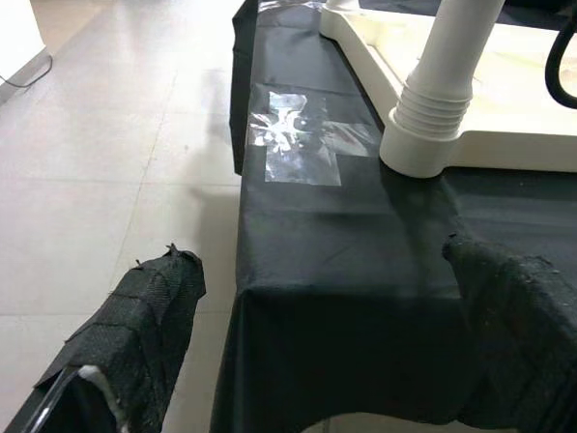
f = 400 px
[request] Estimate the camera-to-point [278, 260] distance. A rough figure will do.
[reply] Around 224 mm
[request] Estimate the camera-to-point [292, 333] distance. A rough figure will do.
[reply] Around 218 mm
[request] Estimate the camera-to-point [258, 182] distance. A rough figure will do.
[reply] Around 278 mm
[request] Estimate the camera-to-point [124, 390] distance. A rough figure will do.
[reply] Around 65 mm
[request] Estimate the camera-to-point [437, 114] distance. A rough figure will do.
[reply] Around 276 mm
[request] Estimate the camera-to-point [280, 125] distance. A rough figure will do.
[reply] Around 348 mm
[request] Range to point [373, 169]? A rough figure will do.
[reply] Around 306 mm
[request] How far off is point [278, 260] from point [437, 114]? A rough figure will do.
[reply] Around 157 mm
